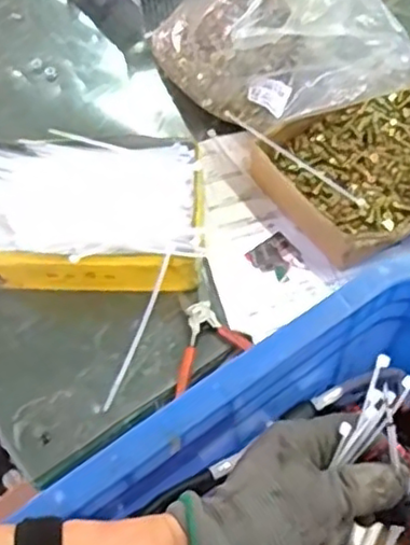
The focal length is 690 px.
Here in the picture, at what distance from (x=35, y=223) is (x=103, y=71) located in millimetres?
244

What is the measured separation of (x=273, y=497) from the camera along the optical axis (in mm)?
338

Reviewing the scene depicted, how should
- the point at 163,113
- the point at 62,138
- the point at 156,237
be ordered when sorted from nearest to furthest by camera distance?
the point at 156,237 < the point at 62,138 < the point at 163,113

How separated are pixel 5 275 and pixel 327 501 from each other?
1.215 feet

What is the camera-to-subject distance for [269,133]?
2.132ft

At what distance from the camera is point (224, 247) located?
2.078 feet

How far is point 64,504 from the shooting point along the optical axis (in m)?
0.35

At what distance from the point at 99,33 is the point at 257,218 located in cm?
30.1

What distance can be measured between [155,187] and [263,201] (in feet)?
0.36

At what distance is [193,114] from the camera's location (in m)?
0.73

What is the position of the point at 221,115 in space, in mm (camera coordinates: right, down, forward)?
(17, -158, 694)

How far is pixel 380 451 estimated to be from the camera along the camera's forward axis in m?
0.37

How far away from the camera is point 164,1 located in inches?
32.00

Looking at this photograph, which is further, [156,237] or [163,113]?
[163,113]

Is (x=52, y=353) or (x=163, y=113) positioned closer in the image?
(x=52, y=353)

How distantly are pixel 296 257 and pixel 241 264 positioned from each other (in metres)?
0.05

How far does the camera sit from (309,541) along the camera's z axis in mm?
336

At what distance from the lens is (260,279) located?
0.61 meters

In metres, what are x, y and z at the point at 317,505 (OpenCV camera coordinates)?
(0.057, 0.118, 0.341)

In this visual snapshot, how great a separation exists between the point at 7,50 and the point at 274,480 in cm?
61.2

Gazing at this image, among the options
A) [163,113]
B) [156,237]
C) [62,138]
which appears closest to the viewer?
[156,237]

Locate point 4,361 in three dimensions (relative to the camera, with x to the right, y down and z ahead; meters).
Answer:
(-0.173, 0.077, 0.596)
